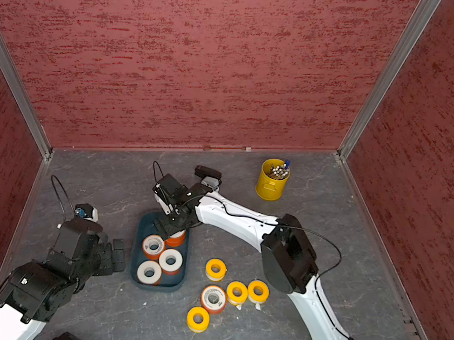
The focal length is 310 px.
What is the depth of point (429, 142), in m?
0.850
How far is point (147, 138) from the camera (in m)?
1.230
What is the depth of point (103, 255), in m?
0.633
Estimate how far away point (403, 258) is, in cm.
94.5
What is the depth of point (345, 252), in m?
0.963
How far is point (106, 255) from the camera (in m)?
0.632
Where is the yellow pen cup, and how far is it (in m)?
(275, 172), 0.943 m
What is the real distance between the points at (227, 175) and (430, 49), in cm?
68.1
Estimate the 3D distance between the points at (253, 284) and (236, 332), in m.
0.134
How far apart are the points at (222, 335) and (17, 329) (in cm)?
54.6
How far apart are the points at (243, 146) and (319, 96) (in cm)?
32.9
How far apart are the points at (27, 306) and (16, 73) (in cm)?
82.0
